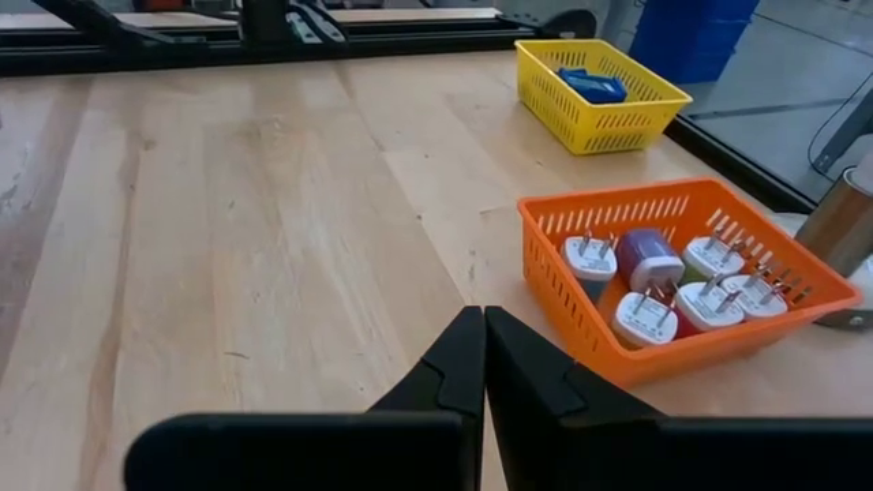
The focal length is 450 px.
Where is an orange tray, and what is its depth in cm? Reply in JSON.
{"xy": [684, 206], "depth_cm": 30.5}
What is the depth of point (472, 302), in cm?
28.0
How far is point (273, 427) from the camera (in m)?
0.035
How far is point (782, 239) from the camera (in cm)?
26.0
